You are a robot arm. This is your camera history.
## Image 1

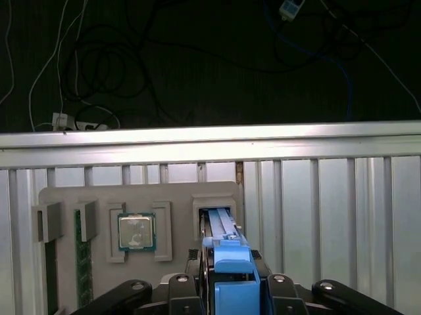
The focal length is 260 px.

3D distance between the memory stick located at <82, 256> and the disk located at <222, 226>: 155 mm
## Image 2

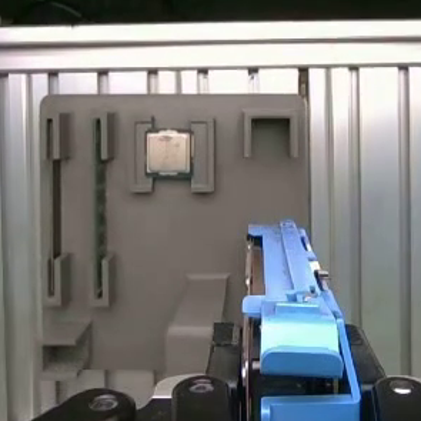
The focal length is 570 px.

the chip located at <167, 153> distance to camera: 429 mm
